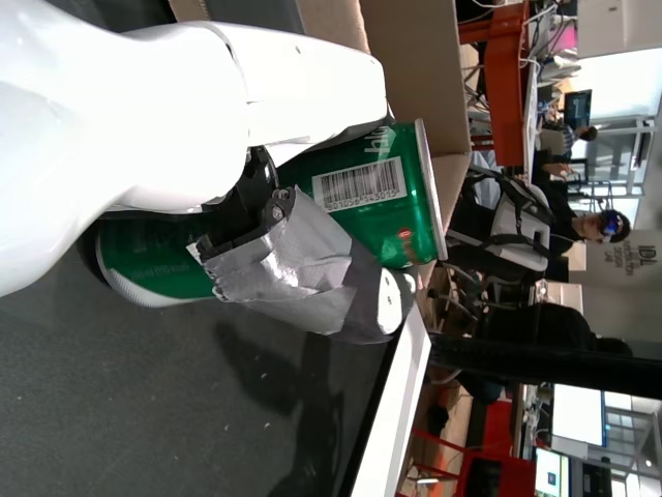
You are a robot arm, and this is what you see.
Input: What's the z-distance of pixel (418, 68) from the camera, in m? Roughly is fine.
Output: Approximately 0.38 meters
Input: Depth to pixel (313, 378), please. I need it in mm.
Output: Approximately 340 millimeters
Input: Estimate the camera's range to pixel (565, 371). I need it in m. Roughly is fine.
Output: Approximately 0.56 meters
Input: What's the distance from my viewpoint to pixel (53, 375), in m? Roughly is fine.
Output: Approximately 0.16 meters
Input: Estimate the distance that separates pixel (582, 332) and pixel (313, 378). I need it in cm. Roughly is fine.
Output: Approximately 259 centimeters
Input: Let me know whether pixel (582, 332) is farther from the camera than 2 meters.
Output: Yes
